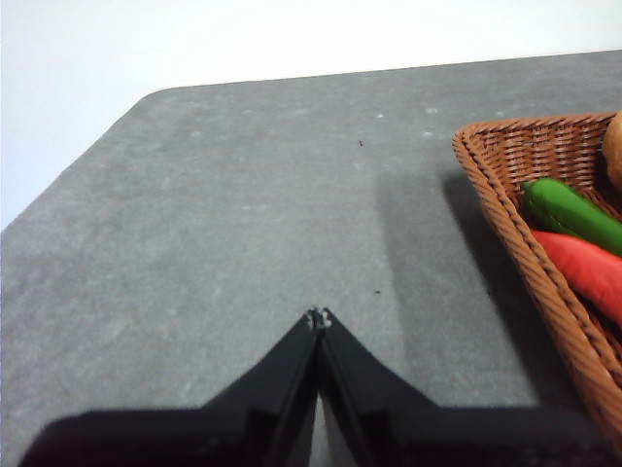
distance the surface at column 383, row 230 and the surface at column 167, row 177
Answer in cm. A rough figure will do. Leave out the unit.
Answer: 25
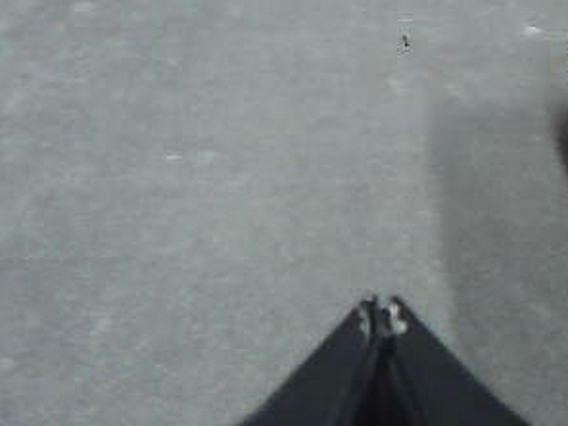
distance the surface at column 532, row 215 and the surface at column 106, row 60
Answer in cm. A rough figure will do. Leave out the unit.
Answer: 27
